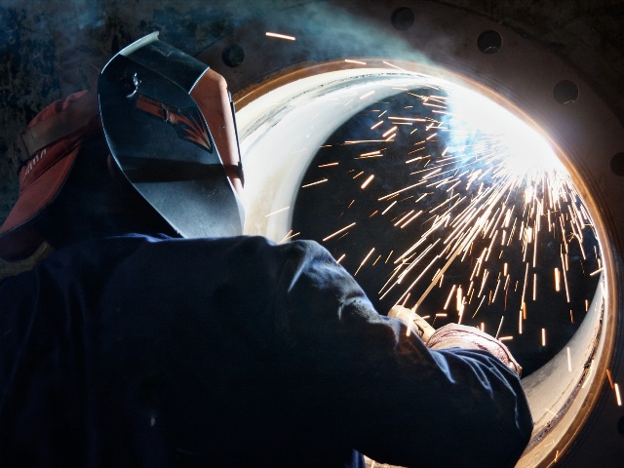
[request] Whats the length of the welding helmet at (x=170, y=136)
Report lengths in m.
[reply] 0.31 meters
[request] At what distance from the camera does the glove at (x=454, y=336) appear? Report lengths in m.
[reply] 1.33 meters
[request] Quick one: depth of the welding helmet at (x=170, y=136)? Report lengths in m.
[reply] 1.16 meters
